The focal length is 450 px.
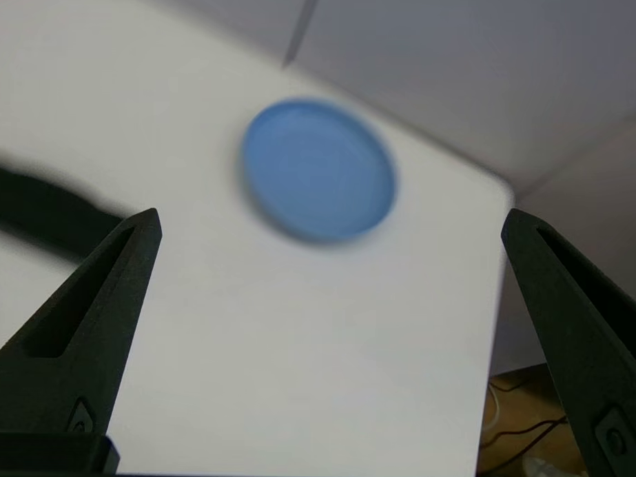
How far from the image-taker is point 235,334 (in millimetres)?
444

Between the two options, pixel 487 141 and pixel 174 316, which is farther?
pixel 487 141

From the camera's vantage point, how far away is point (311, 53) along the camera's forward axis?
61.4 cm

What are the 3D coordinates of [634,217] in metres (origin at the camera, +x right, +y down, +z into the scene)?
(0.438, -0.029, 0.645)

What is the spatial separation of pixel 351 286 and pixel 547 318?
414 millimetres

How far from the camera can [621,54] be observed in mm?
491

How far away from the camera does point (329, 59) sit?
613 mm

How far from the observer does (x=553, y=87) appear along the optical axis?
21.37 inches

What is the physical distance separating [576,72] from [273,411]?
49.6 centimetres

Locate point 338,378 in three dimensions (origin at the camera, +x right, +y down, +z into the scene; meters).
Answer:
(0.021, 0.145, 0.464)

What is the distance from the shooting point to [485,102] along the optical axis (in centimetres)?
58.9

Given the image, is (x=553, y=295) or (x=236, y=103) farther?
(x=236, y=103)

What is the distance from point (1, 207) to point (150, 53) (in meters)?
0.277

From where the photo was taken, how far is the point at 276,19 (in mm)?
597

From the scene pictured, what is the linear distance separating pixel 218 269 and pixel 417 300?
0.794 feet

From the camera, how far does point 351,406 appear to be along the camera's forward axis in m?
0.455

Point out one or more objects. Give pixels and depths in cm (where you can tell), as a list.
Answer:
- blurred glasses case (27, 208)
- blue plate (320, 171): 56.5 cm

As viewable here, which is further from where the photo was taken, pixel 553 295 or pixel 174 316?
pixel 174 316
